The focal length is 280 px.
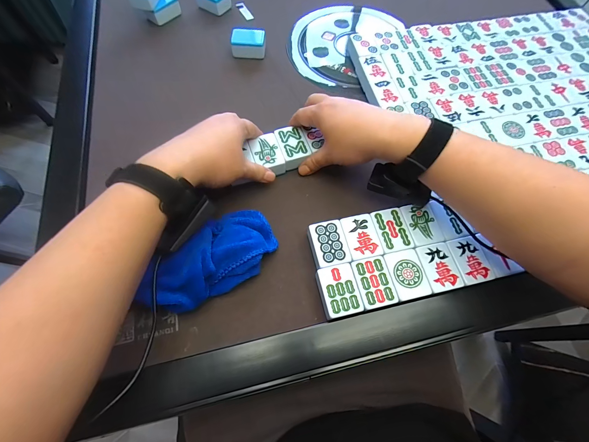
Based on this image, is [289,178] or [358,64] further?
[358,64]

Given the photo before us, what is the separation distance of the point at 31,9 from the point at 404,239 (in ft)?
6.308

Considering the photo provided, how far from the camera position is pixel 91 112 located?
40.8 centimetres

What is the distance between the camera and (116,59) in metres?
0.454

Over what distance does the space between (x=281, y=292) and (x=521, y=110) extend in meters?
0.428

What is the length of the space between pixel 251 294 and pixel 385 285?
148 millimetres

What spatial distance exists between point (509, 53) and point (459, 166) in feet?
1.163

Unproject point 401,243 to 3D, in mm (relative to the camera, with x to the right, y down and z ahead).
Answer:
(121, 25, 320)

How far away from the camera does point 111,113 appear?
1.392 feet

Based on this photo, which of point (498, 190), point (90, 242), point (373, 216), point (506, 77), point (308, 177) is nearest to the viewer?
point (90, 242)

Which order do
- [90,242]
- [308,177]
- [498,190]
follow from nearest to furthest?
[90,242], [498,190], [308,177]

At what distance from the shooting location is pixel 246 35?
456 millimetres

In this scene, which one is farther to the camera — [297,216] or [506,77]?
[506,77]

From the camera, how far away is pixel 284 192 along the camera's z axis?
0.386m

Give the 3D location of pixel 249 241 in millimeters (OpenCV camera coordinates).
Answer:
(-49, 23, 308)

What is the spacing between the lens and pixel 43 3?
1.292 metres

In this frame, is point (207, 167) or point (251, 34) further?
point (251, 34)

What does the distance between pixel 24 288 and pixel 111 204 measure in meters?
0.075

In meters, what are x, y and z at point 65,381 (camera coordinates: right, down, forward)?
(-0.138, 0.097, 0.170)

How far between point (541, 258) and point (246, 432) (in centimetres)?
42.2

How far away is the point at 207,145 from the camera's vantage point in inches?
10.49

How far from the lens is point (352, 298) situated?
29.2 centimetres

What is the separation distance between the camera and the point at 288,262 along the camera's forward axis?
33.4 centimetres
